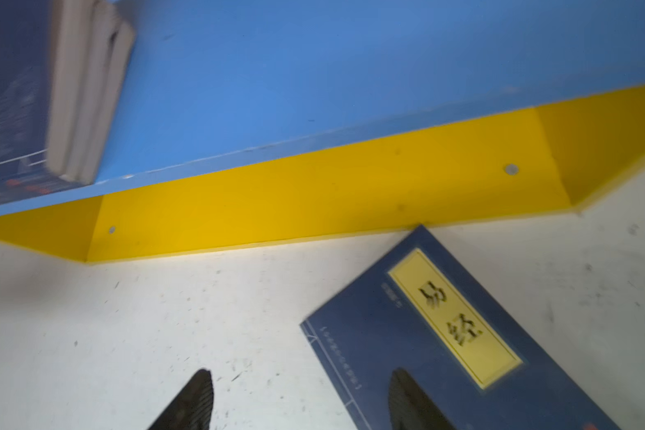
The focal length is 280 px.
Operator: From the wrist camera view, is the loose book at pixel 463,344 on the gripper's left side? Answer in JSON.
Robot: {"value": false}
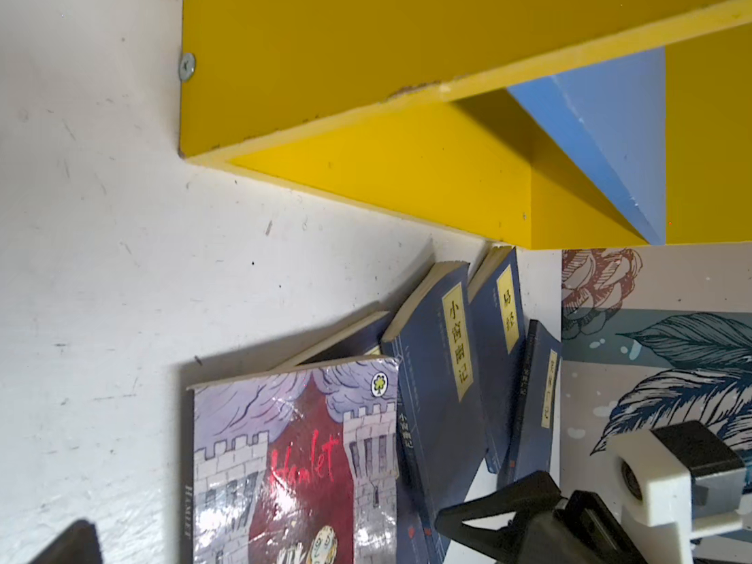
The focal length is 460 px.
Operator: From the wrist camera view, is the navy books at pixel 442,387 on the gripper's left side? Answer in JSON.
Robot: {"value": false}
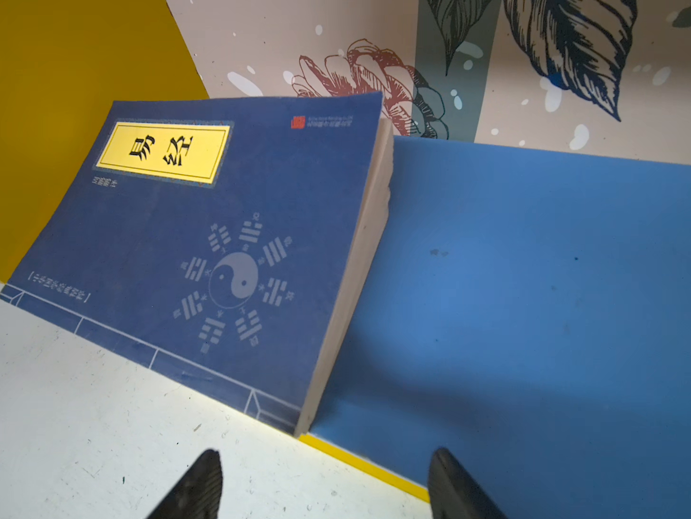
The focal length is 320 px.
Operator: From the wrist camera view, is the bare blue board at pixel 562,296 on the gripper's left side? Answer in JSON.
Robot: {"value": false}
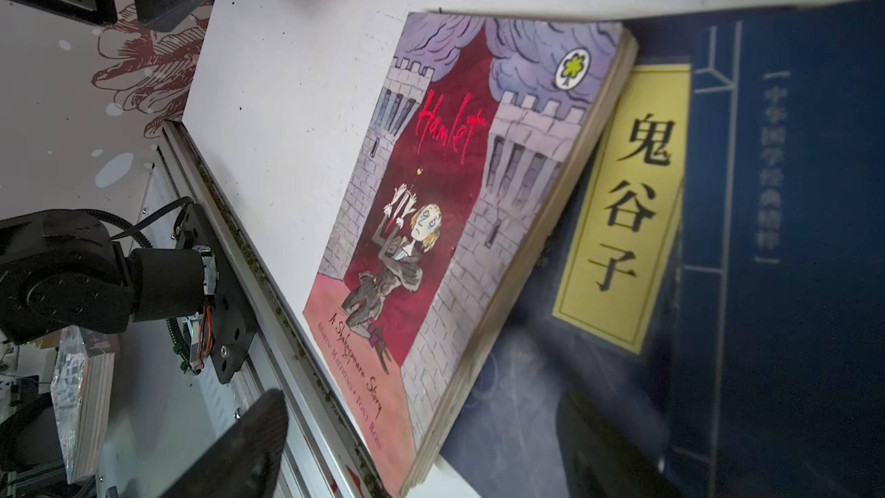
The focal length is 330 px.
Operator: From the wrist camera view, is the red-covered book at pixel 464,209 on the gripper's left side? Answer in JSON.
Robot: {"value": false}
